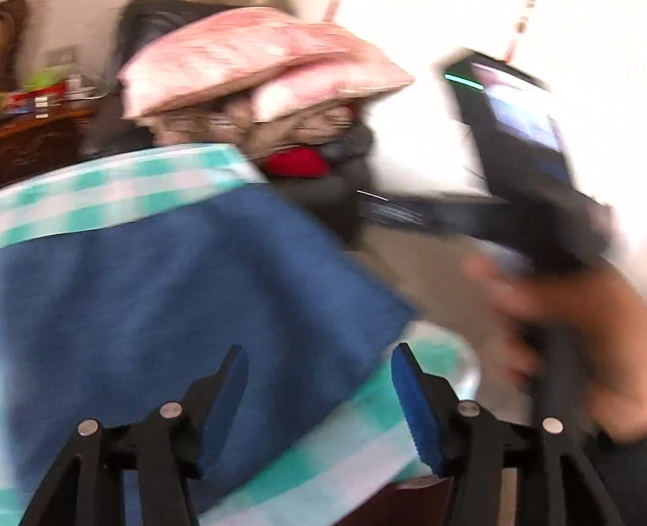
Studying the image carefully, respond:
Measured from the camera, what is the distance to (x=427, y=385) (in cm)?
8.6

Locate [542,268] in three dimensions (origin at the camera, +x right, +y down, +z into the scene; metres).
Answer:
(0.089, 0.001, 0.100)

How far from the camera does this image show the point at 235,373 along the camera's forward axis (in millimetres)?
98

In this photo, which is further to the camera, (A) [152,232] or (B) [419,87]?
(B) [419,87]

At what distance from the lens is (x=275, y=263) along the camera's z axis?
0.248 metres

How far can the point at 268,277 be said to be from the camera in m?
0.242

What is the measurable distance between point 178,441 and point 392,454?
7.31 inches

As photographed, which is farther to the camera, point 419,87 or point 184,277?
point 419,87

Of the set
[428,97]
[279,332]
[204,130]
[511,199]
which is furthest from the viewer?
[428,97]

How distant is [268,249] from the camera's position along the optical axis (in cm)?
25.7

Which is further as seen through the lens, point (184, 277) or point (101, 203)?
point (101, 203)

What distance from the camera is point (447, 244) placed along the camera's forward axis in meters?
0.894

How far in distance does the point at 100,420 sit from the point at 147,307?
9.5 centimetres

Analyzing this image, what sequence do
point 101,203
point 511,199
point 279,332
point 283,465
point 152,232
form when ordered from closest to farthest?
point 511,199 < point 283,465 < point 279,332 < point 152,232 < point 101,203

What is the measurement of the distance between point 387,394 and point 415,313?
0.232 feet

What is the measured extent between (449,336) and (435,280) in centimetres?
63.5

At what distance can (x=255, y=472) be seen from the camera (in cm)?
14.6

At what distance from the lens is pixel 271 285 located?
0.778 feet

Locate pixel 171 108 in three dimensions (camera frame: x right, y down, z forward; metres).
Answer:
(-0.350, -0.361, 0.575)

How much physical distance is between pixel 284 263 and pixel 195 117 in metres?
0.597

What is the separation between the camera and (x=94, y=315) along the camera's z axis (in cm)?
18.2

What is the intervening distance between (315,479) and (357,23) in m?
1.314

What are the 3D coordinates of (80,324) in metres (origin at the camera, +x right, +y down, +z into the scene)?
(-0.184, 0.044, 0.171)
